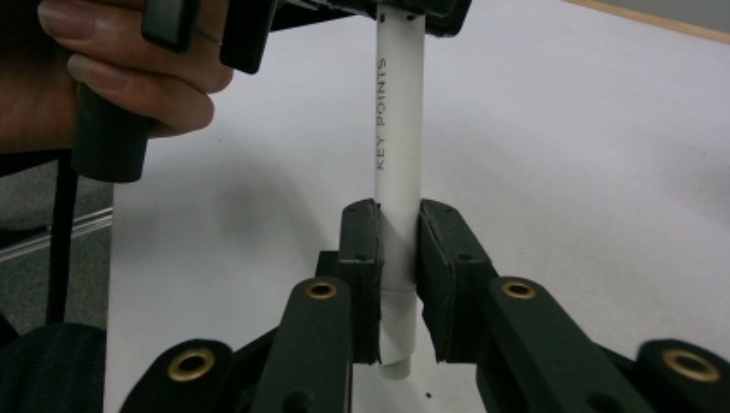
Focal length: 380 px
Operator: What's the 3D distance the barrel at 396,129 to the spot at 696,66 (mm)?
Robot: approx 357 mm
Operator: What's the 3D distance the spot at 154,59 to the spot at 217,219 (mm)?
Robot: approx 96 mm
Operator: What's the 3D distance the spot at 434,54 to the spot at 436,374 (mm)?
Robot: approx 313 mm
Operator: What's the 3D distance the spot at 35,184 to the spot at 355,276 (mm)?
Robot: approx 1789 mm
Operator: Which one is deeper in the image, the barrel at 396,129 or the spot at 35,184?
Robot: That would be the spot at 35,184.
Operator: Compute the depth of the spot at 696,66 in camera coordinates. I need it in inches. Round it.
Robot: Roughly 12 in from the viewpoint.
